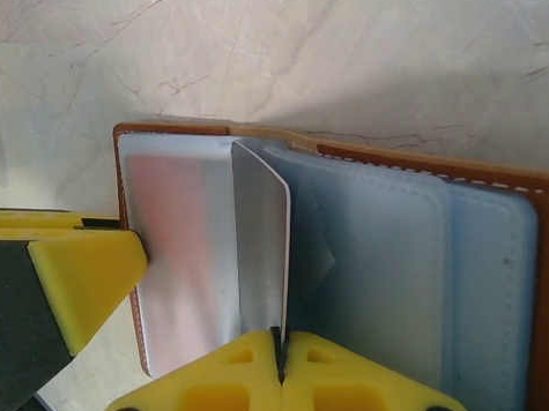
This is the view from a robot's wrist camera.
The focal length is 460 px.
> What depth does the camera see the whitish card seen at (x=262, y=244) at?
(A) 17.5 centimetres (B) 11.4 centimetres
(B) 11.4 centimetres
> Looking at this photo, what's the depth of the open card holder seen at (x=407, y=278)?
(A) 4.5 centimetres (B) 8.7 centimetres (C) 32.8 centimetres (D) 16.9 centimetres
(B) 8.7 centimetres
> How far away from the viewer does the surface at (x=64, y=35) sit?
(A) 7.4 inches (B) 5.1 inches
(A) 7.4 inches
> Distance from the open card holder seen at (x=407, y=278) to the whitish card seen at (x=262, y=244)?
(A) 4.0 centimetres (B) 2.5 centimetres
(A) 4.0 centimetres
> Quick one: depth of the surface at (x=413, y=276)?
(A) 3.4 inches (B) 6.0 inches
(A) 3.4 inches
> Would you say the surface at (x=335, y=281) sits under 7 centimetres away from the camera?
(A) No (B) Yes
(A) No
